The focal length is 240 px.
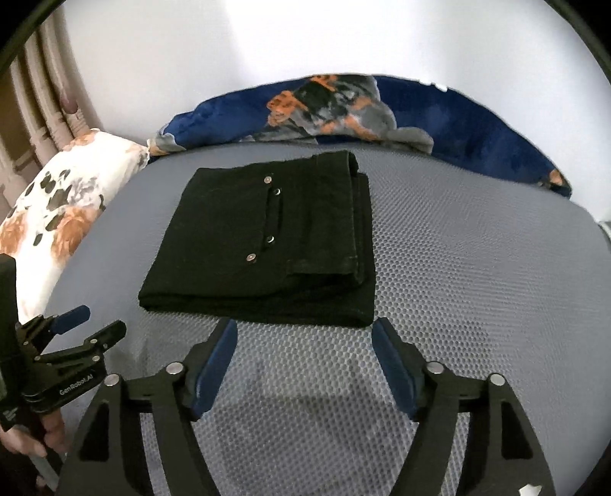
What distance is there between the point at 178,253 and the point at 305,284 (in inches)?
6.73

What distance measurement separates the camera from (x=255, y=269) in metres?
0.215

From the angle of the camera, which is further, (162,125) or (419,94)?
(162,125)

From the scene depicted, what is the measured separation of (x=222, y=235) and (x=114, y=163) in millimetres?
524

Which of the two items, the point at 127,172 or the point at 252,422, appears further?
the point at 127,172

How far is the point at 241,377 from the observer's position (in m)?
0.184

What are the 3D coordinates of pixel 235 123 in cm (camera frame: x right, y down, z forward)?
(-13.9, -25.1, 41.3)

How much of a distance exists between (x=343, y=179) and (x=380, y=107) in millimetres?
195

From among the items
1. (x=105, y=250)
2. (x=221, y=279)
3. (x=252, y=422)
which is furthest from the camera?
(x=105, y=250)

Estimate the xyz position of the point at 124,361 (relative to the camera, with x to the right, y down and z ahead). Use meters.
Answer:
(-0.220, 0.134, 0.199)

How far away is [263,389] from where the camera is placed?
0.176 meters

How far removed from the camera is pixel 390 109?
31.2 cm

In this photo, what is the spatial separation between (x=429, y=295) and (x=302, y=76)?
18.41 inches

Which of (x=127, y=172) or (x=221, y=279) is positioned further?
(x=127, y=172)

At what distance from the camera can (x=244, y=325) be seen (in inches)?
8.57

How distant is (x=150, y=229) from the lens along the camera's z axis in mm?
338

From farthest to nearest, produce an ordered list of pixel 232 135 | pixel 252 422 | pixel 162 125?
pixel 162 125, pixel 232 135, pixel 252 422

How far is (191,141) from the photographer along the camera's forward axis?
1.530 feet

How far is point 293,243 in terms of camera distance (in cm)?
22.4

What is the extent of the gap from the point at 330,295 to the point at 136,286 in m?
0.268

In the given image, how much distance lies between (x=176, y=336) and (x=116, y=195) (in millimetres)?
492

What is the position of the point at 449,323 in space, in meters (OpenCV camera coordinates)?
(0.136, 0.070, 0.185)

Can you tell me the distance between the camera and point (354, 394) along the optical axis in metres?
0.164
